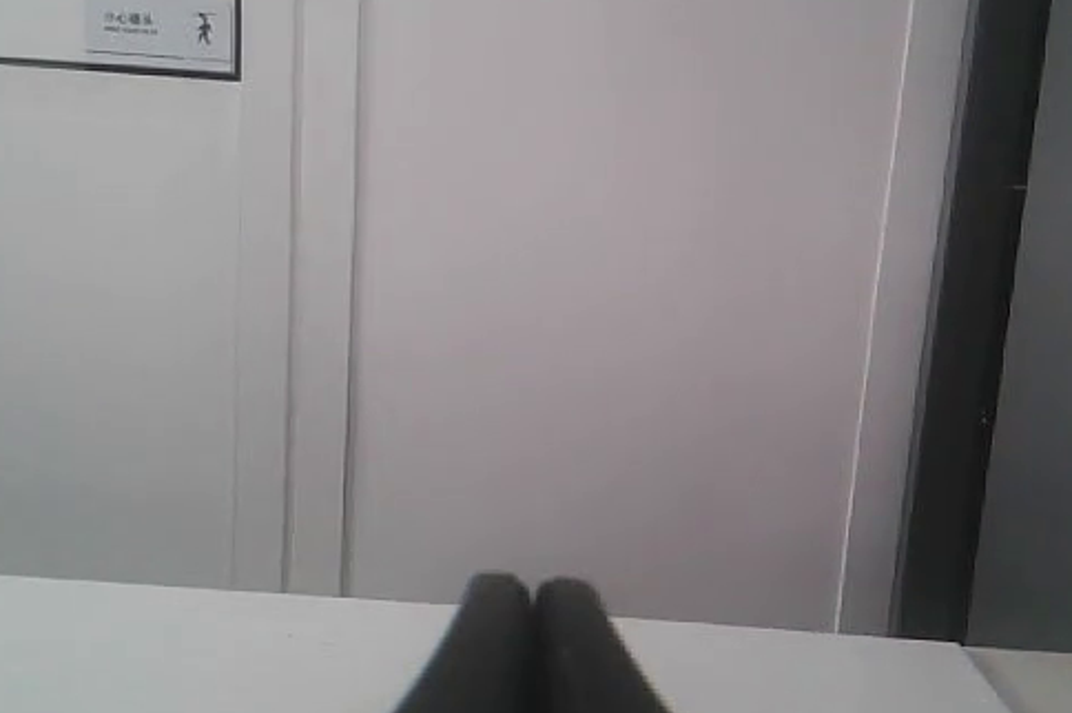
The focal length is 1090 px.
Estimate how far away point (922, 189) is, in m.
0.889
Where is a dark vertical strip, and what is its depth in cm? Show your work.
Location: (969, 257)
Edge pixels: (942, 252), (1015, 262)
Apparent span = √((1015 - 942)² + (262 - 252)²) = 74 px
True span ≈ 5.6 cm
Depth = focal length × true span / apparent span = 1090 × 5.6 / 74 = 82.5 cm
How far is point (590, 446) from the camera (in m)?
0.942
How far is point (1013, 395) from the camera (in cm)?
88.7
